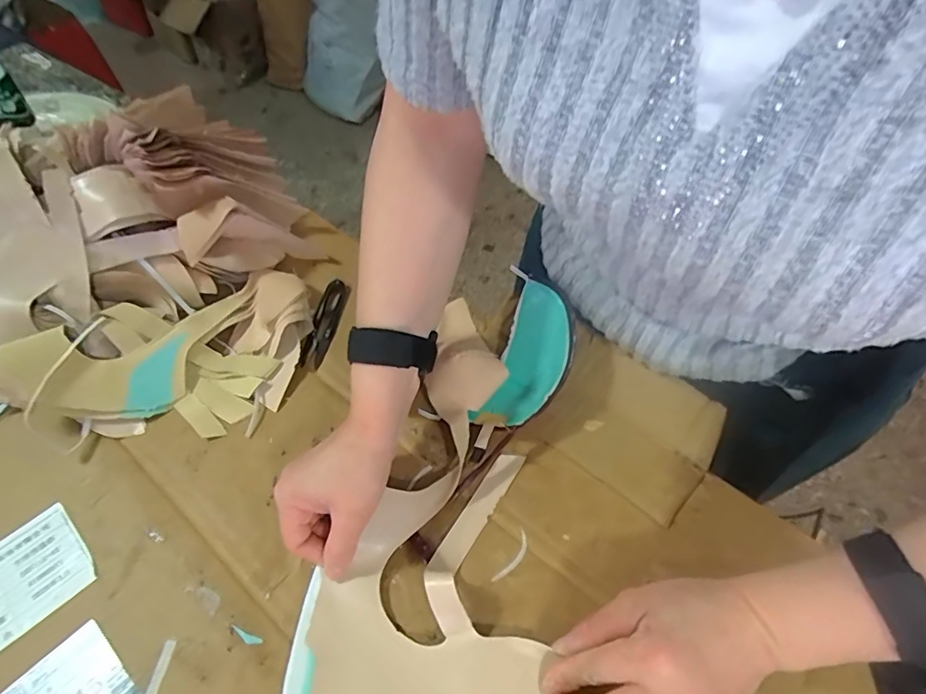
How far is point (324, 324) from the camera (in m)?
0.487
